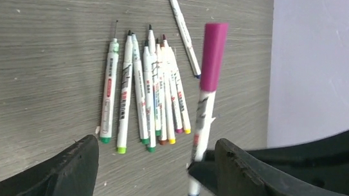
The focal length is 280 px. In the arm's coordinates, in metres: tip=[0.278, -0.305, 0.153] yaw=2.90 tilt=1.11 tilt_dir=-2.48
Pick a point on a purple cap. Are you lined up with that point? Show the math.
Purple cap: pixel (213, 56)
Going straight down, the gripper lands at: (32, 120)
Offset right in the image ≈ 0.027 m
Offset up in the image ≈ 0.046 m
Image right, in the arm's axes = (cos(yaw), sin(yaw)) = (cos(2.90), sin(2.90)) = (-0.971, 0.239)
Image up, in the arm's axes = (-sin(yaw), cos(yaw)) = (-0.239, -0.971)
Move = offset right × image right + offset up × image up = 0.027 × (-0.971, 0.239) + 0.046 × (-0.239, -0.971) = (-0.037, -0.038) m
Target = tip + move = (0.278, -0.305) + (-0.037, -0.038) = (0.241, -0.343) m
Length of the move = √((-0.037)² + (-0.038)²) = 0.053 m
Lined up (within 0.02 m)? 0.053 ≥ 0.02, so no
